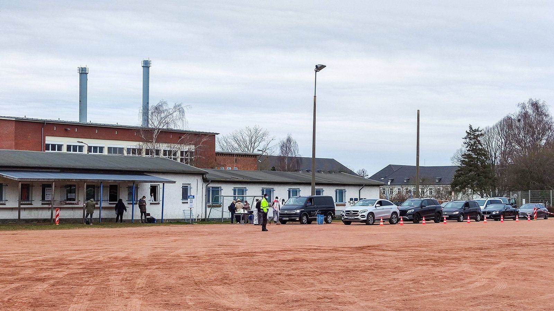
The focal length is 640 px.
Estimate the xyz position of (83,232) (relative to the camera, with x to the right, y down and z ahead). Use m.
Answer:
(-8.31, 3.31, 27.31)

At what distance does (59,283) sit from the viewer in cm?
1141

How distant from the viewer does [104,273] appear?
1284 centimetres

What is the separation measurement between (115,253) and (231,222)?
2393 centimetres

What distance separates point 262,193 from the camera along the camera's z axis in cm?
4831

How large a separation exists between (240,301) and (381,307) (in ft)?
7.06

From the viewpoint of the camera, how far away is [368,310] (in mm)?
9203

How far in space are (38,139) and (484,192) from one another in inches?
2094

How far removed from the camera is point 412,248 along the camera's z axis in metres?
19.3

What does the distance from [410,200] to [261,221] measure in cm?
1034

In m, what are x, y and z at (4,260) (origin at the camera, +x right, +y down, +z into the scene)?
(-6.47, 2.50, 15.12)

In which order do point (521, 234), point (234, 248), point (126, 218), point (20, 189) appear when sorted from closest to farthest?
point (234, 248) → point (521, 234) → point (20, 189) → point (126, 218)

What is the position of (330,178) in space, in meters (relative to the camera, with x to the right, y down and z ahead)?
(4.62, 2.00, 55.28)

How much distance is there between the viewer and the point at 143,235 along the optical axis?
25391 mm

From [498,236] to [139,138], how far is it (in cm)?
6063

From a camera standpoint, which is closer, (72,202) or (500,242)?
(500,242)

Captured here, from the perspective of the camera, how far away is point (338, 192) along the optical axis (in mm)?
54031

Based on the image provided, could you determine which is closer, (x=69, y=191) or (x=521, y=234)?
(x=521, y=234)

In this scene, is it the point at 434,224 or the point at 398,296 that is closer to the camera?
the point at 398,296

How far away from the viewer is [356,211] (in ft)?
119

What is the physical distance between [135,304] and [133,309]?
0.33 m

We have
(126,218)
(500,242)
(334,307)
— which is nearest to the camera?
(334,307)

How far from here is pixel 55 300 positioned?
9750 millimetres
